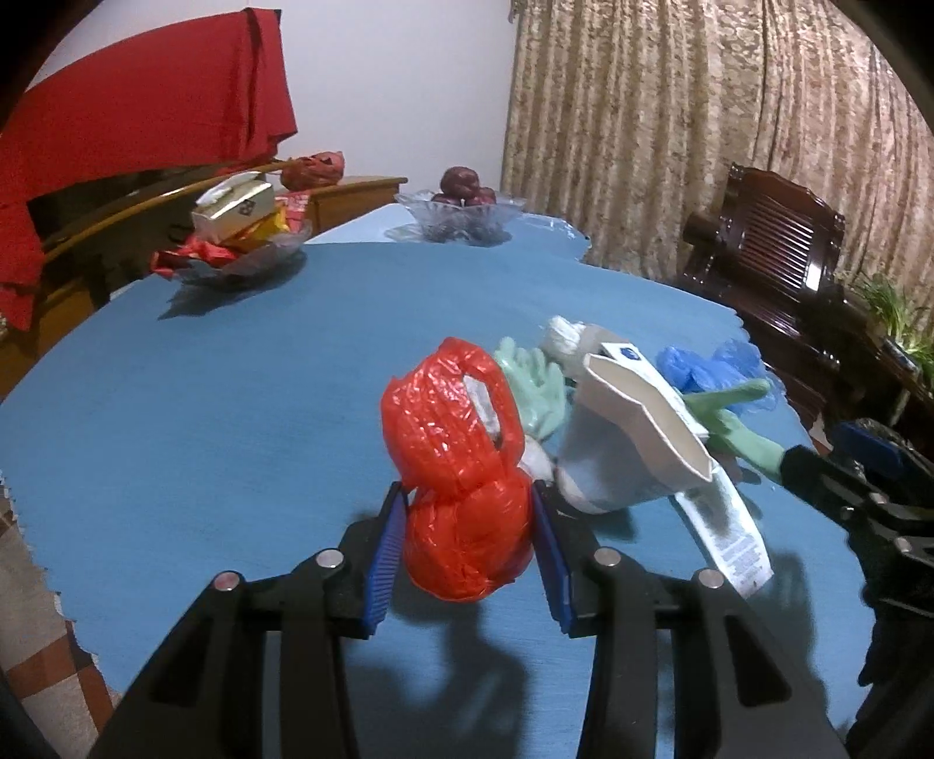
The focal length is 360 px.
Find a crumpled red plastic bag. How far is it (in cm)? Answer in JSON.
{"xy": [450, 421], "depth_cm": 10.7}
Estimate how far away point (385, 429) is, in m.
0.108
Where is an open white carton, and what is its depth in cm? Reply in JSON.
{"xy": [637, 432], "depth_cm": 16.0}
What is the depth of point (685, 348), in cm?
38.5
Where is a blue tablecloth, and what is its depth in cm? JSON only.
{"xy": [234, 409], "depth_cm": 26.0}
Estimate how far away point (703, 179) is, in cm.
140.5
